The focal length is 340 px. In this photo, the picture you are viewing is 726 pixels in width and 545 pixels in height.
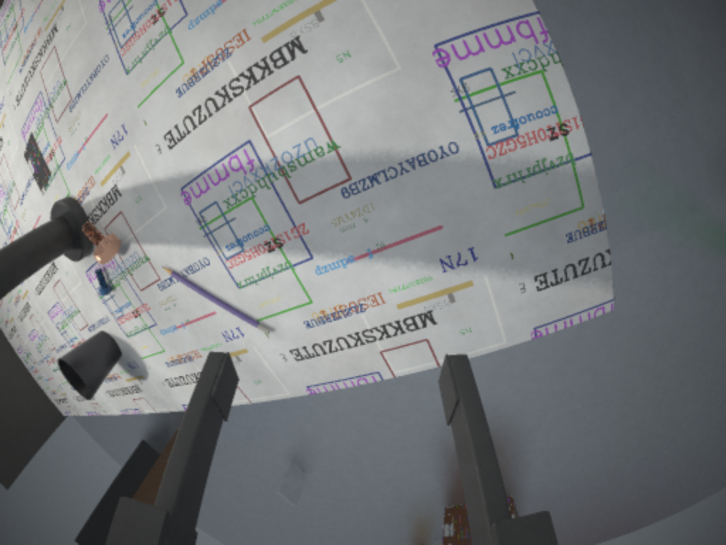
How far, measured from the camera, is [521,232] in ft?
0.834

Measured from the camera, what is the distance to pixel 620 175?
2.879 ft

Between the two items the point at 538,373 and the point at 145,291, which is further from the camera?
the point at 538,373

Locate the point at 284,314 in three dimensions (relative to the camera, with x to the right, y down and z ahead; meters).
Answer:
(-0.080, 0.043, 0.336)

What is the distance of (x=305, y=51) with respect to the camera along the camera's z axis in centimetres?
21.9

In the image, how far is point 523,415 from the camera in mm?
1423

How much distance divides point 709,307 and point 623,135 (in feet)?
3.260

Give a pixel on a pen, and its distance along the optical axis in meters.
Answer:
(219,301), 0.339 meters

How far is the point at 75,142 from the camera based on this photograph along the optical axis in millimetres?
287

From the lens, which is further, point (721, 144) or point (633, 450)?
point (633, 450)

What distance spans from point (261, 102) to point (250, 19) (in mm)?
76

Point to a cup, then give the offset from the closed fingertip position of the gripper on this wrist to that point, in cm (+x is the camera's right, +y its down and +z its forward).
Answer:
(90, 364), offset (-39.2, 9.2, 22.8)

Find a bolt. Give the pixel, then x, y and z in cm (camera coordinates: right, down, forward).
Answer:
(104, 244), at (-29.7, -3.2, 30.8)

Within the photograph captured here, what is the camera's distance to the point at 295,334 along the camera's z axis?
0.345 metres

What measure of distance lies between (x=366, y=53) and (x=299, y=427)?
188.8 cm

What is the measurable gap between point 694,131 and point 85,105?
5.285 feet

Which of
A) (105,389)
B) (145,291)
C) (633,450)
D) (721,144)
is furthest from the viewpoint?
(633,450)

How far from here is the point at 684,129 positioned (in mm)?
732

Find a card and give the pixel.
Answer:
[37, 163]

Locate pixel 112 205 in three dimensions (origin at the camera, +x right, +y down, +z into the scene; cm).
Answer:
(-29.5, -7.9, 31.7)

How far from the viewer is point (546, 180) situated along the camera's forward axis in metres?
0.231
